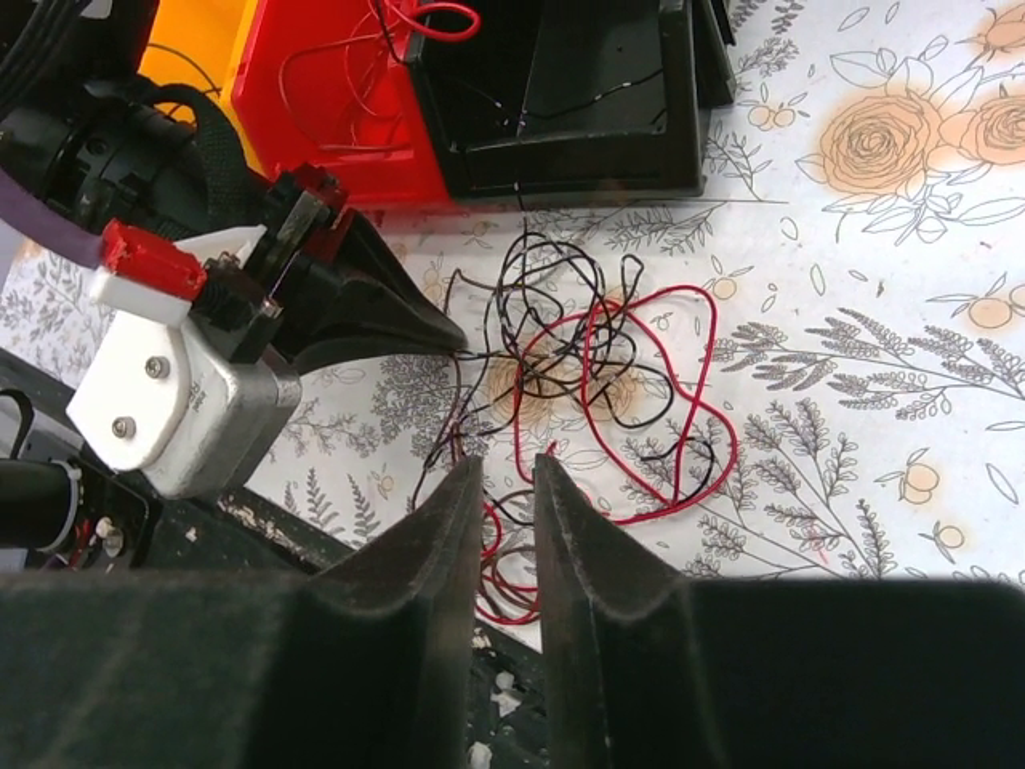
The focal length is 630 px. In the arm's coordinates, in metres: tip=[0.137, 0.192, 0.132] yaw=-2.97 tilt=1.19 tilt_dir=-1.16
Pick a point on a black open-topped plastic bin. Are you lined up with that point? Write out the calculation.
Black open-topped plastic bin: at (529, 104)
Spot straight below the gripper: (664, 505)
Offset right in the picture ≈ -0.056 m
Offset up in the picture ≈ 0.203 m
Picture right, in the arm's axes = (cos(yaw), sin(yaw)) = (cos(-2.97), sin(-2.97)) = (-0.985, -0.171)
Picture up, in the arm's axes = (-sin(yaw), cos(yaw)) = (0.171, -0.985)
Move = offset right · picture right + offset up · picture up = -0.056 · (-0.985, -0.171) + 0.203 · (0.171, -0.985) = (0.090, -0.190) m
Target = tip + move = (0.137, 0.192) + (0.090, -0.190) = (0.227, 0.002) m
Length of the move = √(0.090² + (-0.190)²) = 0.210 m
Lined up (within 0.02 m)? 0.210 ≥ 0.02, so no
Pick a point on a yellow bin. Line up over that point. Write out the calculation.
Yellow bin: at (197, 40)
Spot straight below the gripper: (664, 505)
Offset right in the picture ≈ -0.282 m
Offset up in the picture ≈ 0.311 m
Picture right, in the arm's axes = (cos(yaw), sin(yaw)) = (cos(-2.97), sin(-2.97)) = (-0.985, -0.171)
Picture up, in the arm's axes = (-sin(yaw), cos(yaw)) = (0.171, -0.985)
Move = offset right · picture right + offset up · picture up = -0.282 · (-0.985, -0.171) + 0.311 · (0.171, -0.985) = (0.331, -0.258) m
Target = tip + move = (0.137, 0.192) + (0.331, -0.258) = (0.468, -0.066) m
Length of the move = √(0.331² + (-0.258)²) = 0.420 m
Already lined up (within 0.02 m)? 0.420 ≥ 0.02, so no
